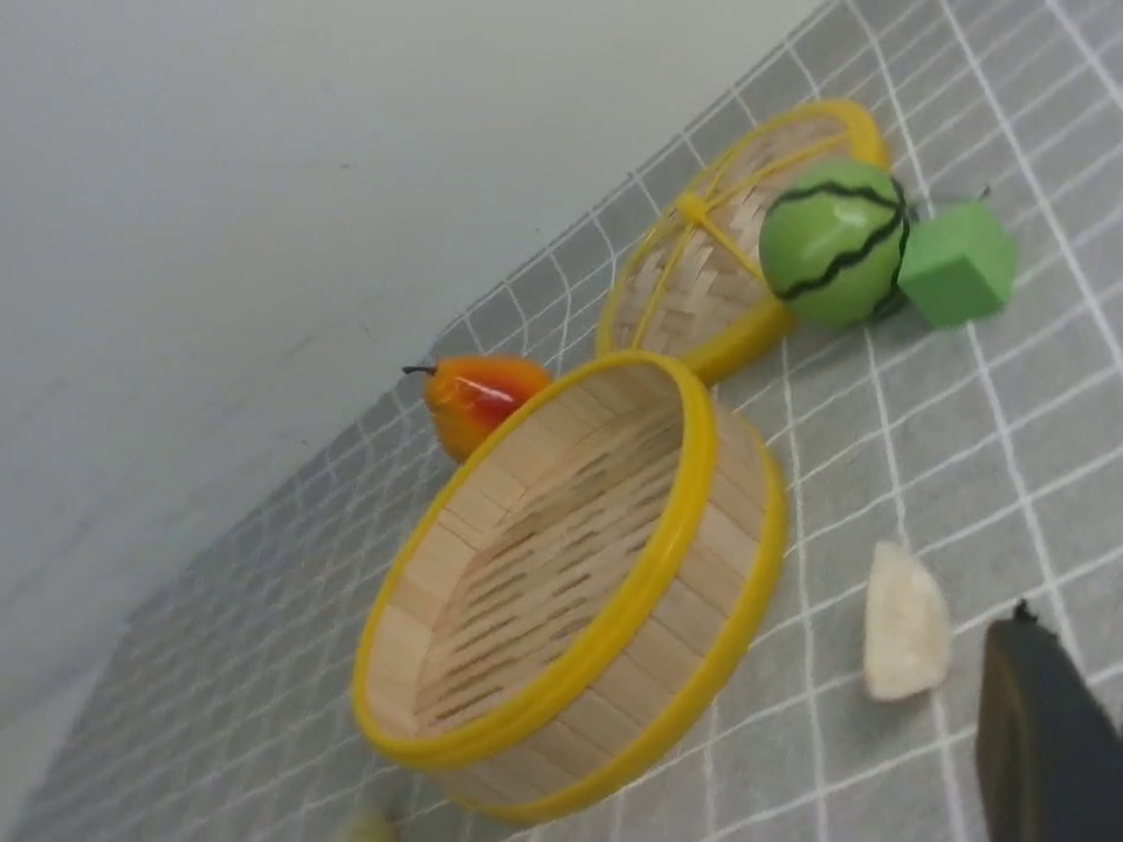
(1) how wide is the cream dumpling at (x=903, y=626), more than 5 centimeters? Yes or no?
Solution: no
